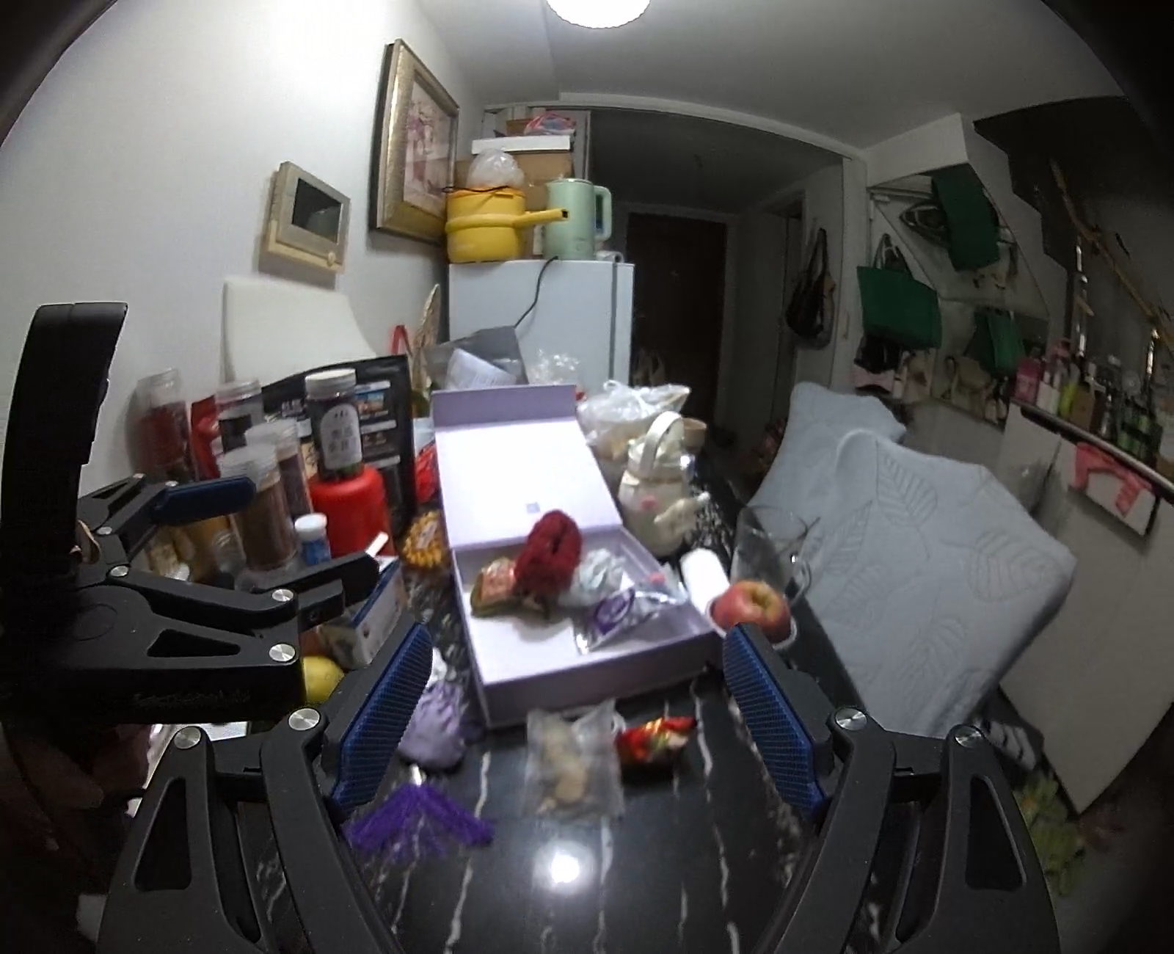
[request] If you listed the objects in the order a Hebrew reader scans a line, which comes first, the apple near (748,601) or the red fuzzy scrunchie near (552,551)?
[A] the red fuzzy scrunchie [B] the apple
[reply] B
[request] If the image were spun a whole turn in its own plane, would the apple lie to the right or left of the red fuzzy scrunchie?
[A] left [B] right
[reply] B
